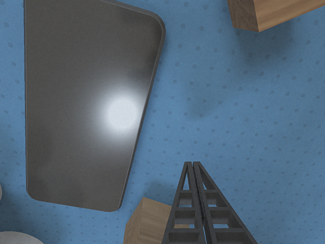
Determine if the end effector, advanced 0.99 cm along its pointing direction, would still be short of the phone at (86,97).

yes

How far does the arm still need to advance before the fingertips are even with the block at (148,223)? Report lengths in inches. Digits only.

0.3

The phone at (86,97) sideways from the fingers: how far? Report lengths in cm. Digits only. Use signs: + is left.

+5.8

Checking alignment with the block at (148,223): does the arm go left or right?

left

